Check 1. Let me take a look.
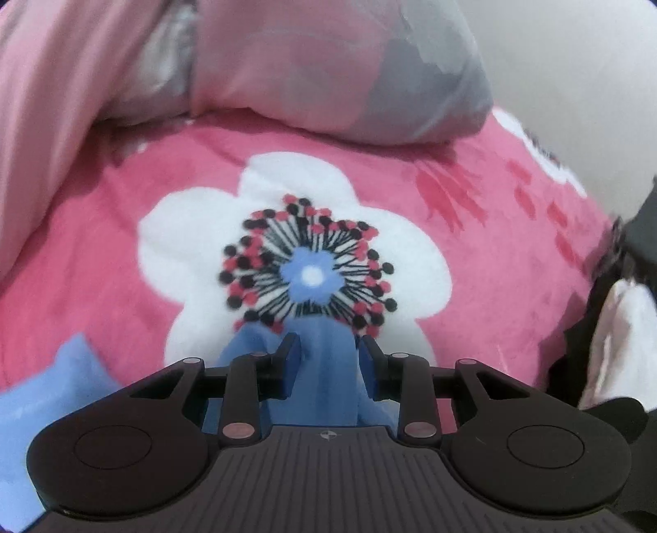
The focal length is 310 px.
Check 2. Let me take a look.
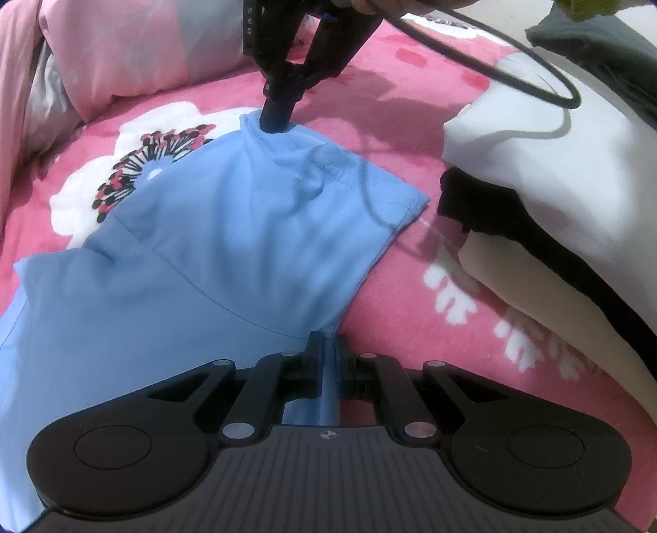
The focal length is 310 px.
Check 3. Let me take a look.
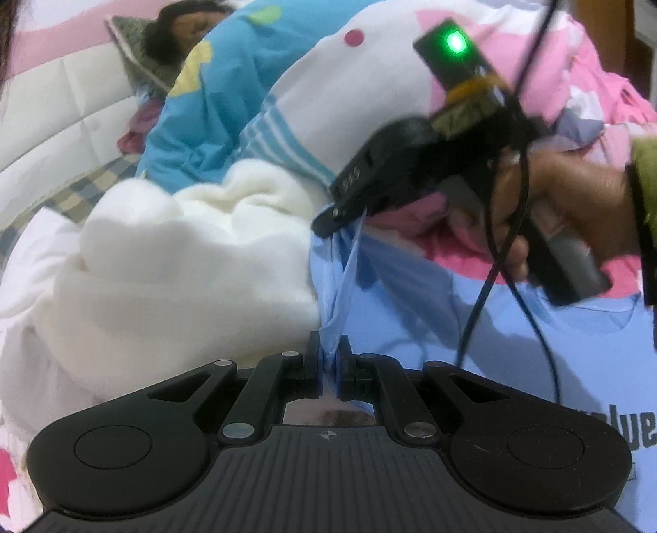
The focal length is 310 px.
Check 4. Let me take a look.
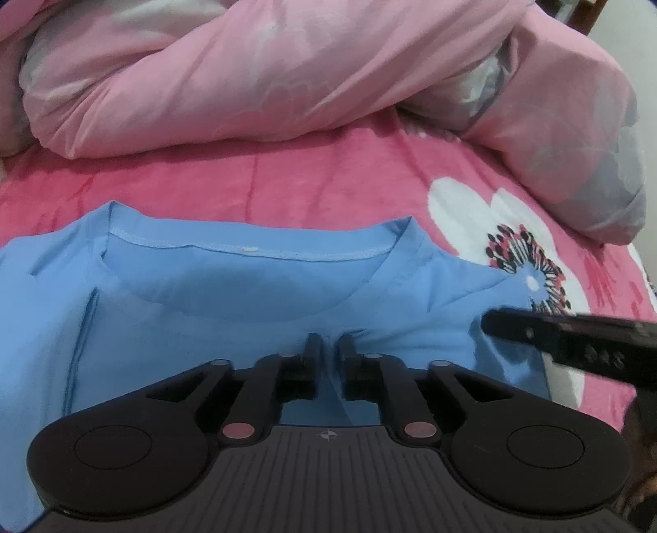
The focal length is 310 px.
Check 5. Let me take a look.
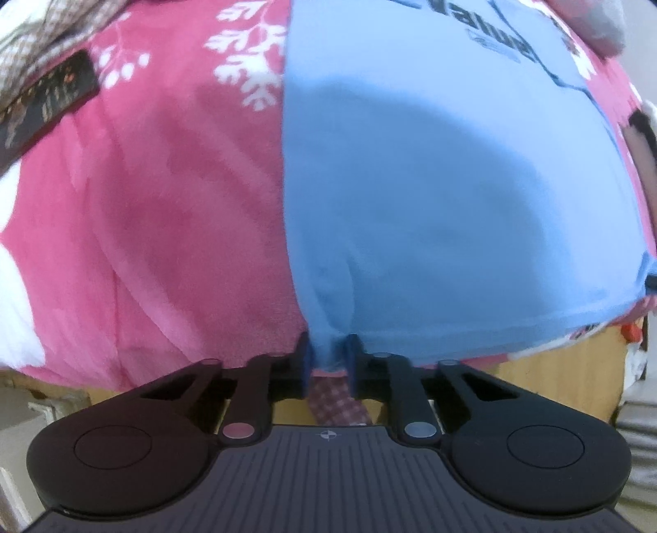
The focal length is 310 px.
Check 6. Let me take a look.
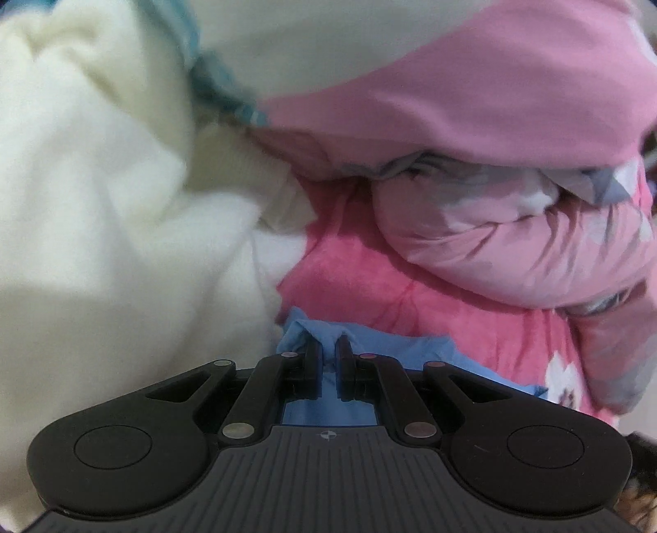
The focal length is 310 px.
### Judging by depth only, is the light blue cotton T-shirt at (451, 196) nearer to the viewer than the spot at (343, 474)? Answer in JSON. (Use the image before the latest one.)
{"result": false}

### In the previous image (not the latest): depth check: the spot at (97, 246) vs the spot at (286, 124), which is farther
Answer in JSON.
{"result": "spot at (286, 124)"}

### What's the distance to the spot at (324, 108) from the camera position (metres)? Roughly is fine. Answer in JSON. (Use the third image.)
{"result_m": 0.26}

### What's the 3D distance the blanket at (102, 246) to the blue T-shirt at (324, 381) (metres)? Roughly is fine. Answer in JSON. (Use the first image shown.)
{"result_m": 0.19}

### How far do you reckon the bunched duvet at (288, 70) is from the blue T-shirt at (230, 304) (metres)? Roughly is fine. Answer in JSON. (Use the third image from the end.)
{"result_m": 0.16}

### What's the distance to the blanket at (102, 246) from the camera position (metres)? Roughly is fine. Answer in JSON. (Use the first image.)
{"result_m": 0.18}

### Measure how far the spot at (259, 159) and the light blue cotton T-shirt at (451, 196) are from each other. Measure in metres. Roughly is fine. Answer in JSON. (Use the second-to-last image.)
{"result_m": 0.12}

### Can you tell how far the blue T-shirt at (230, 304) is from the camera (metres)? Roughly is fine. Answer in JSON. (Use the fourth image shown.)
{"result_m": 0.16}

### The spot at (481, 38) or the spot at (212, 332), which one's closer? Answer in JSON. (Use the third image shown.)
{"result": "spot at (212, 332)"}

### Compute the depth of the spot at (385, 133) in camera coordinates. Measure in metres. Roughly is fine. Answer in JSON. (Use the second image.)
{"result_m": 0.23}

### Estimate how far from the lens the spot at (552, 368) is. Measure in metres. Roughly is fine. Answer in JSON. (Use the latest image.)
{"result_m": 0.40}

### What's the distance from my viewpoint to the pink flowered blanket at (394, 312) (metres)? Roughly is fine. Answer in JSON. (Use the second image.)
{"result_m": 0.16}

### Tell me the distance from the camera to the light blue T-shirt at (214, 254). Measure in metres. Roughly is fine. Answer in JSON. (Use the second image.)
{"result_m": 0.18}

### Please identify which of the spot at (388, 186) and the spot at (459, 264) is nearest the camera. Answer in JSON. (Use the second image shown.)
{"result": "spot at (459, 264)"}

